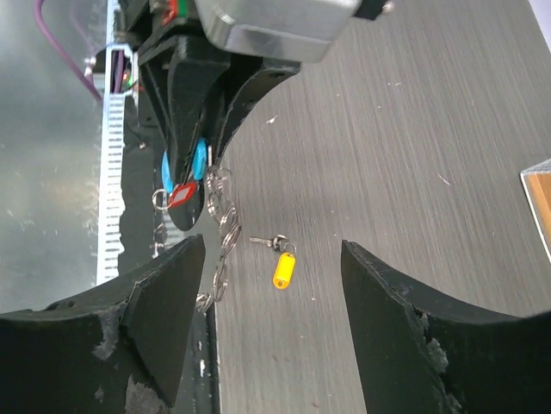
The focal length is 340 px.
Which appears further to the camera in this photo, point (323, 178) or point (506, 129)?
point (506, 129)

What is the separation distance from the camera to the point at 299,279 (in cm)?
44.6

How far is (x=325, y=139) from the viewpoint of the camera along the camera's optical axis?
1.713 feet

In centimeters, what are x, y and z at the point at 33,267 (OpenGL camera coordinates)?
(-28.8, -7.2, -39.3)

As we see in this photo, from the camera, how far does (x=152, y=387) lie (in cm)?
9.1

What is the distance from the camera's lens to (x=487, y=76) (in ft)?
2.065

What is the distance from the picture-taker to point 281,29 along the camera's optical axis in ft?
0.313

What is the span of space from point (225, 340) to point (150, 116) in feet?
1.038

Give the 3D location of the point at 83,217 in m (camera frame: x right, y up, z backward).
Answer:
(-0.243, -0.014, -0.420)

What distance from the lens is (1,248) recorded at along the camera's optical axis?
15.48 inches

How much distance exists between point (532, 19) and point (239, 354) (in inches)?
34.33

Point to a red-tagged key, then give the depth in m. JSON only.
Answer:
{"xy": [181, 195], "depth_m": 0.271}

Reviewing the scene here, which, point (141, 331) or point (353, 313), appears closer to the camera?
point (141, 331)

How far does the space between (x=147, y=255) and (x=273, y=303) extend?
0.169 meters

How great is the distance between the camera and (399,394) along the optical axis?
0.081 m

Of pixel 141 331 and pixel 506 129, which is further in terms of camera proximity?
pixel 506 129

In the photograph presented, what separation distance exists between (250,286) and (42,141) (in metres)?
0.334

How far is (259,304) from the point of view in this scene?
0.428 meters
